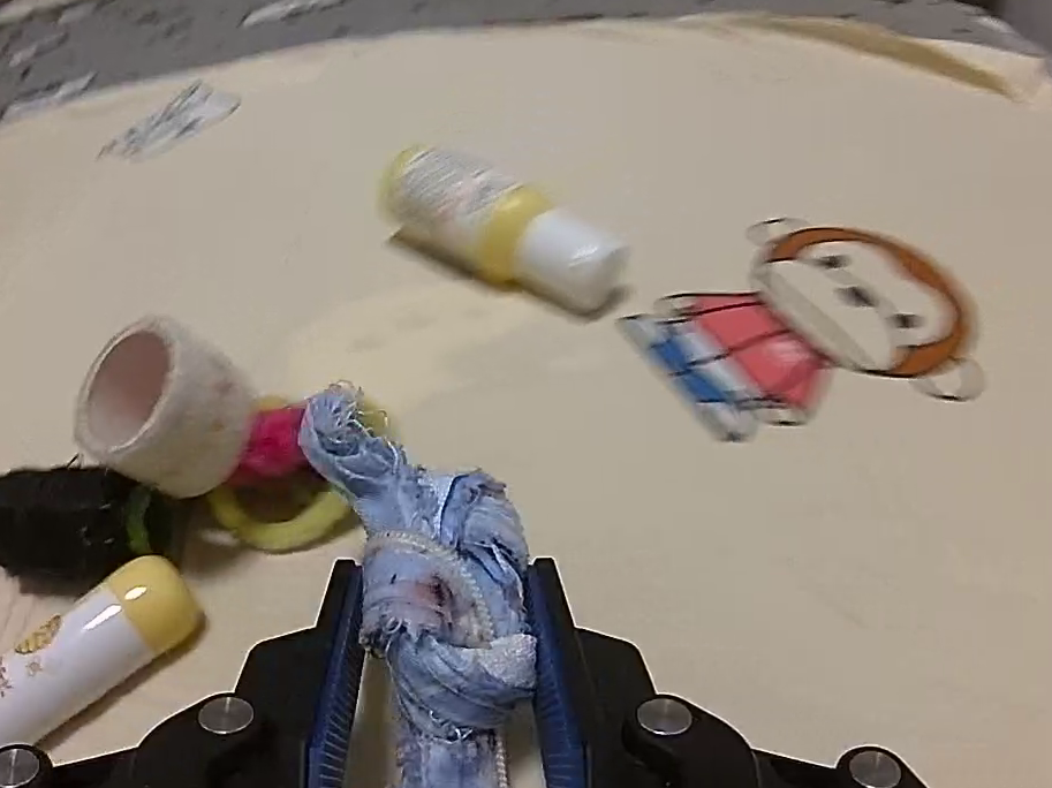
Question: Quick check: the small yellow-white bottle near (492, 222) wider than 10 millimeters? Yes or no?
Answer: yes

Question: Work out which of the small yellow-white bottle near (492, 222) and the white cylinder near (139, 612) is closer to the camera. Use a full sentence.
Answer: Of the white cylinder near (139, 612) and the small yellow-white bottle near (492, 222), the one nearer the lens is the white cylinder.

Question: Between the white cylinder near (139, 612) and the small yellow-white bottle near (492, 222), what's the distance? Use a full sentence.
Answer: Taking depth into account, the white cylinder near (139, 612) and the small yellow-white bottle near (492, 222) are 14.3 centimeters apart.

